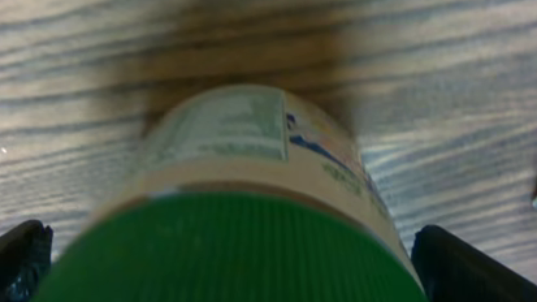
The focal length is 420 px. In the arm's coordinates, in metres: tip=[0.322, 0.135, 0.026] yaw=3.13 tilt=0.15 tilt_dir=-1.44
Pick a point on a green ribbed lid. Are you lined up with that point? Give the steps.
Green ribbed lid: at (235, 236)
Going straight down, the gripper lands at: (245, 175)
Offset right in the picture ≈ 0.000 m
Offset up in the picture ≈ 0.022 m, ignoring height (the point only appears below the landing spot because of the viewpoint)
Picture right, in the arm's axes = (cos(yaw), sin(yaw)) = (cos(3.13), sin(3.13)) = (-1.000, 0.012)
Picture up, in the arm's axes = (-sin(yaw), cos(yaw)) = (-0.012, -1.000)
Move = offset right * picture right + offset up * picture up = 0.000 * (-1.000, 0.012) + 0.022 * (-0.012, -1.000) = (0.000, -0.022) m
Target = tip + move = (0.322, 0.135) + (0.000, -0.022) = (0.322, 0.113) m
Distance to move = sqrt(0.000^2 + (-0.022)^2) = 0.022 m
Lined up (within 0.02 m)? 0.022 >= 0.02, so no
